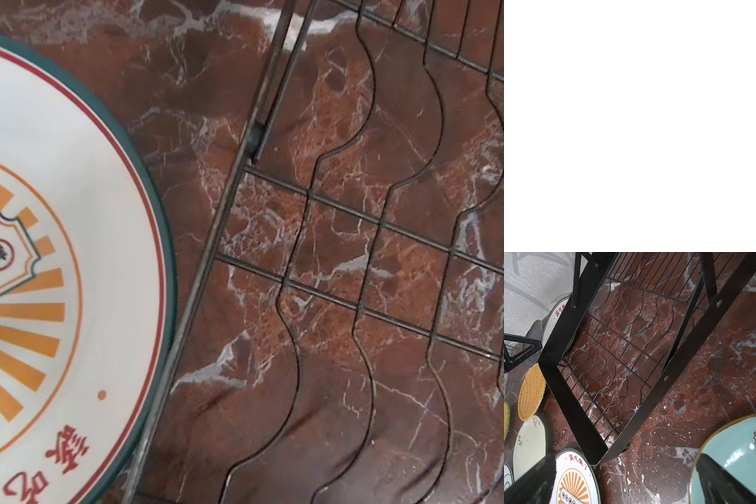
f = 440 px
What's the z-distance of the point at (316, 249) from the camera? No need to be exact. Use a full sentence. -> The depth of the point at (316, 249) is 22 centimeters.
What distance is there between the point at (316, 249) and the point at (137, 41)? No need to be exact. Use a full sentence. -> Between the point at (316, 249) and the point at (137, 41), the distance is 13 centimeters.
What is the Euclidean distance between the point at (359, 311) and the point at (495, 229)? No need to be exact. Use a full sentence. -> The actual distance between the point at (359, 311) and the point at (495, 229) is close to 10 centimeters.
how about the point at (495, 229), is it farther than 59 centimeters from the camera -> no
